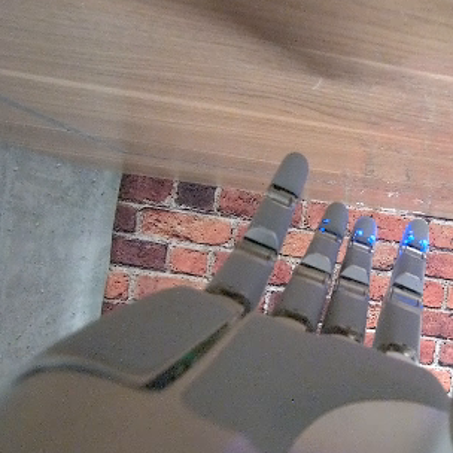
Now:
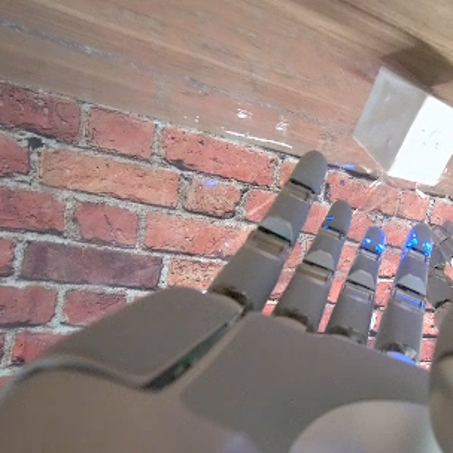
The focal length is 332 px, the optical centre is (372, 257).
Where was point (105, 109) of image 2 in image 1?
[314, 202]
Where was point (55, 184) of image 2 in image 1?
[287, 253]
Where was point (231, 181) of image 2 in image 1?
[391, 242]
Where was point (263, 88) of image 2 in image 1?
[429, 189]
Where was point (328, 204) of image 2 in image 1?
out of view
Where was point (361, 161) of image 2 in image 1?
out of view
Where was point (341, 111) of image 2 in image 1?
out of view
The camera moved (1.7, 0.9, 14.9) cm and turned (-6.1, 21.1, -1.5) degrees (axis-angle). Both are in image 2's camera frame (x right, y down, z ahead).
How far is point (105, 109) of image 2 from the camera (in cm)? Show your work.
Same point in image 1: (314, 202)
Lens distortion: small, but non-square pixels can throw off triangulation
Estimated depth ≈ 52.3 cm
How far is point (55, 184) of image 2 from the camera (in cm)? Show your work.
Same point in image 1: (287, 253)
Lens distortion: small, but non-square pixels can throw off triangulation
Estimated depth ≈ 51.0 cm
